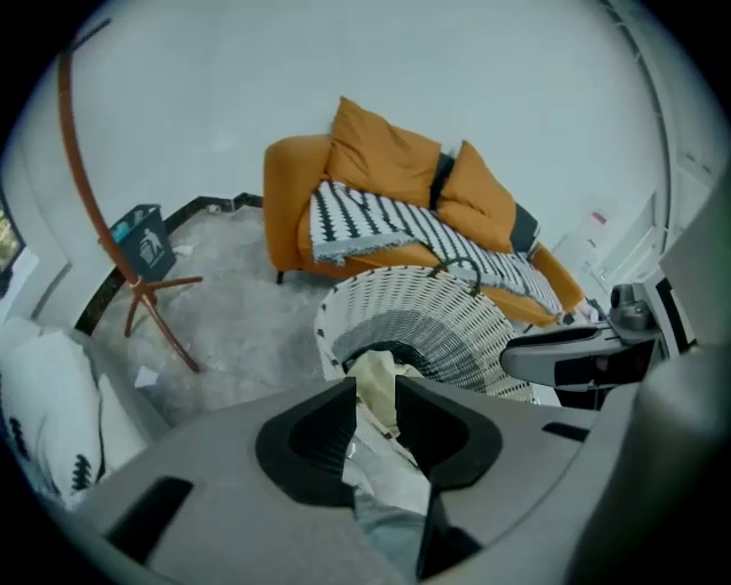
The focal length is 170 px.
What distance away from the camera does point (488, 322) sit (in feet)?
1.240

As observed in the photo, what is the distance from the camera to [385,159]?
563mm

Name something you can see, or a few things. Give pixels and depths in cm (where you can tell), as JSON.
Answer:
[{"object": "brown coat stand", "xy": [149, 287]}, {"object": "cream garment", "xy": [375, 369]}, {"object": "basket", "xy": [444, 331], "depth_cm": 45.4}]

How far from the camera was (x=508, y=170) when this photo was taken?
756 millimetres

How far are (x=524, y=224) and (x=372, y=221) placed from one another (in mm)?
1200

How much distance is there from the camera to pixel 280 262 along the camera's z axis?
0.513 meters

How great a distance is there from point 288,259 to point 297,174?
25.4 cm

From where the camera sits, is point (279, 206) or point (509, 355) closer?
point (509, 355)

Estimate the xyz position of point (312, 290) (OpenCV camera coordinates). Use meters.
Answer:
(-0.248, -0.008, 0.714)

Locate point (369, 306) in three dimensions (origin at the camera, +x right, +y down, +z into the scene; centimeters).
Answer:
(-0.3, 3.0, 36.0)

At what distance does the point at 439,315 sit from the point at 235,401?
0.628m

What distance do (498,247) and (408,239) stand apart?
46.0 cm

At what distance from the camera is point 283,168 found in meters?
0.316

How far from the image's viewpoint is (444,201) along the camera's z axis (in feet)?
2.176

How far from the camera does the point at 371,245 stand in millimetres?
464

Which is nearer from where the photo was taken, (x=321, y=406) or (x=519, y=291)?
(x=321, y=406)

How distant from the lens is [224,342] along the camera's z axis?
46.7cm

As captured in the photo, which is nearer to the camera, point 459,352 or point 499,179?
point 459,352
